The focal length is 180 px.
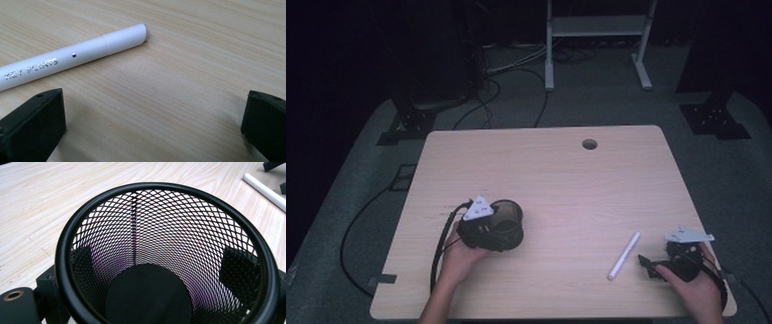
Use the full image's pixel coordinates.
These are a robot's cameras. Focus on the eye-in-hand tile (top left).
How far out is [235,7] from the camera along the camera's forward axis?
0.468 ft

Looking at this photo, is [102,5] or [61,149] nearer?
[61,149]

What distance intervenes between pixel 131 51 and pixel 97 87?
0.033 meters

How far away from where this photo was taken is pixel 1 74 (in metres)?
0.094

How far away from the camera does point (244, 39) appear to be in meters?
0.128

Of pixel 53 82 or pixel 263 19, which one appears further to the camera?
pixel 263 19

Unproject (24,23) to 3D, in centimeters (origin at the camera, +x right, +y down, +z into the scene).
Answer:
(-8.6, -4.2, 12.8)

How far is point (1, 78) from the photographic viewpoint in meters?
0.094

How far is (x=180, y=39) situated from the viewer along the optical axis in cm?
12.6

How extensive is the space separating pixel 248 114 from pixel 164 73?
1.95 inches

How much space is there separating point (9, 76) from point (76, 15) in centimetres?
6.4

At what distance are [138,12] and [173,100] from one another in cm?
7.4

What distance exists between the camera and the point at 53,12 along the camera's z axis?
134 mm

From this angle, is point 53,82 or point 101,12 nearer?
point 53,82

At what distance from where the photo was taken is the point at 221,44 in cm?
12.5

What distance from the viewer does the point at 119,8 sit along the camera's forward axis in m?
0.138

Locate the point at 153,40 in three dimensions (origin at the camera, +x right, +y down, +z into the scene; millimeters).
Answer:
(7, -27, 124)
